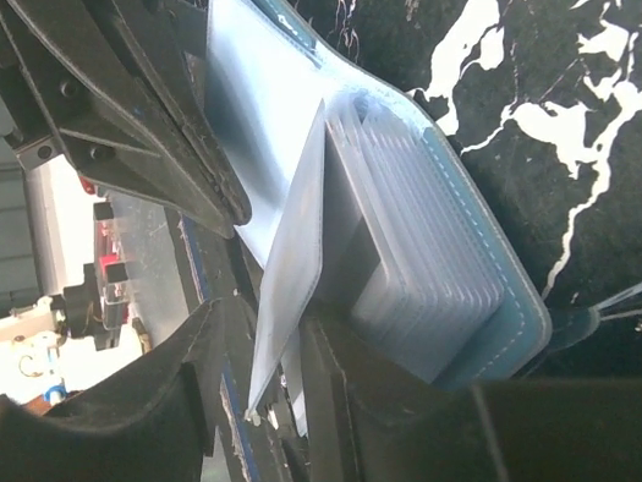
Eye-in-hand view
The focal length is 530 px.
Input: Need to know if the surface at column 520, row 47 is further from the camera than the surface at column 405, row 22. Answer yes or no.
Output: no
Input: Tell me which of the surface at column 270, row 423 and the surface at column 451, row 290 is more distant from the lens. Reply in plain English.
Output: Seen from the camera, of the surface at column 270, row 423 and the surface at column 451, row 290 the further one is the surface at column 270, row 423.
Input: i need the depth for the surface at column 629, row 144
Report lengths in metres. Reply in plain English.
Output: The surface at column 629, row 144 lies at roughly 0.094m from the camera.
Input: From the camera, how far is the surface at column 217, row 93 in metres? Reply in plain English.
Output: The surface at column 217, row 93 is at a depth of 0.188m.
